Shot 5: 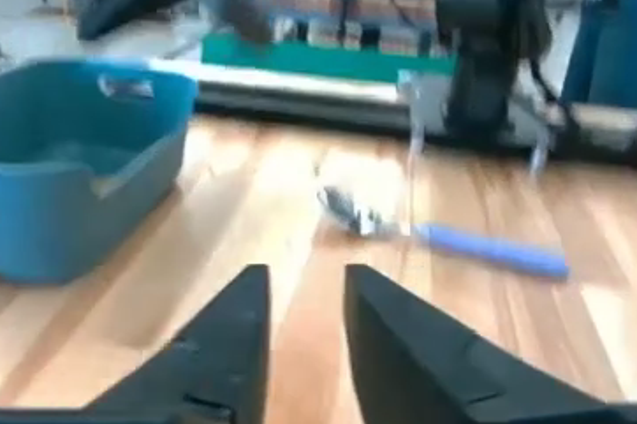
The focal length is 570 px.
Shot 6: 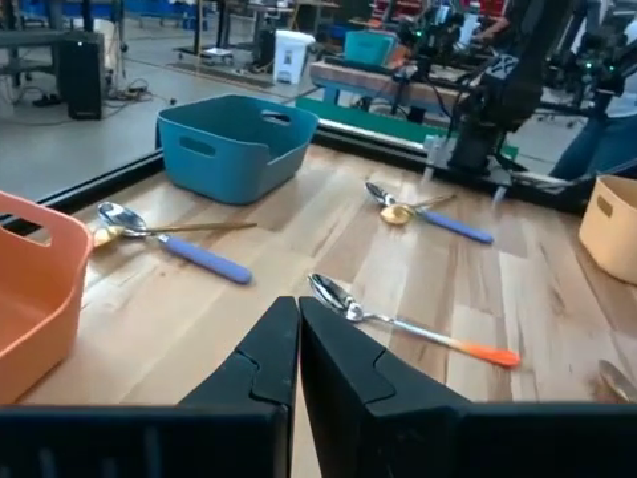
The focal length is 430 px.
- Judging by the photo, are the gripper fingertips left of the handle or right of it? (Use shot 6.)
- Right
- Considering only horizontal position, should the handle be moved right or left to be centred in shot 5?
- Left
